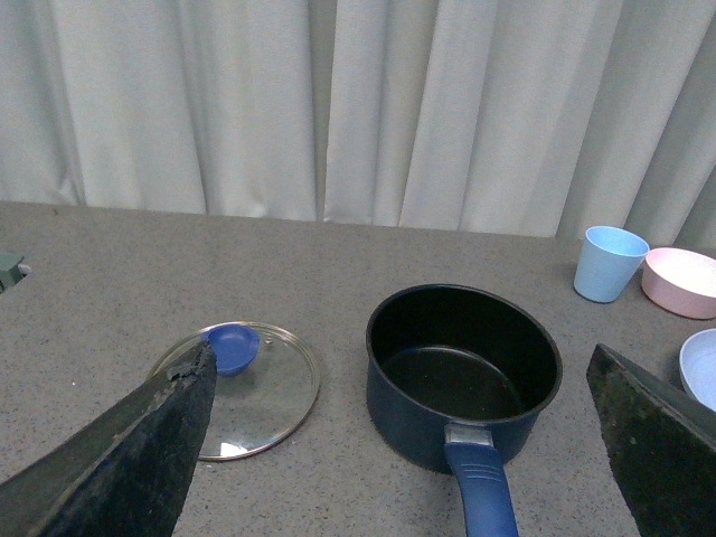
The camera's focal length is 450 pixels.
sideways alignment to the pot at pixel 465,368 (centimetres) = right: 10.4
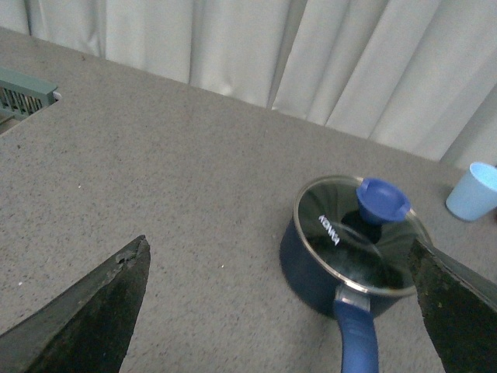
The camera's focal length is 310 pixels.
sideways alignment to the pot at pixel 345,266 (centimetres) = right: 8.6
